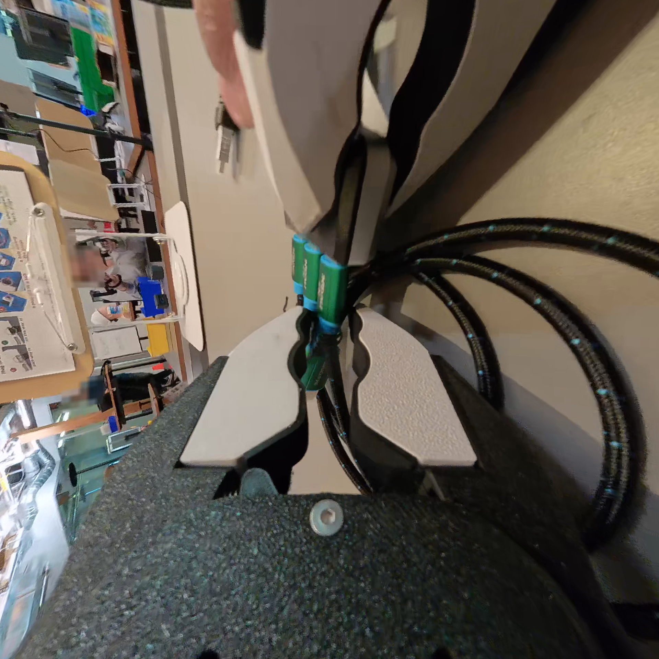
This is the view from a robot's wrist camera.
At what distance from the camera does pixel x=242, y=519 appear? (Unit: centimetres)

around 4.9 centimetres

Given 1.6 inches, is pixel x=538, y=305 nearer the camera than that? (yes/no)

no

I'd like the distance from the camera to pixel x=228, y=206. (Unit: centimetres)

around 27.6 centimetres

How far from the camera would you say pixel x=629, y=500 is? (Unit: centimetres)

around 7.8 centimetres

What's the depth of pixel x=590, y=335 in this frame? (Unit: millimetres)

around 79 millimetres

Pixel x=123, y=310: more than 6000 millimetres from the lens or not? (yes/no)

no

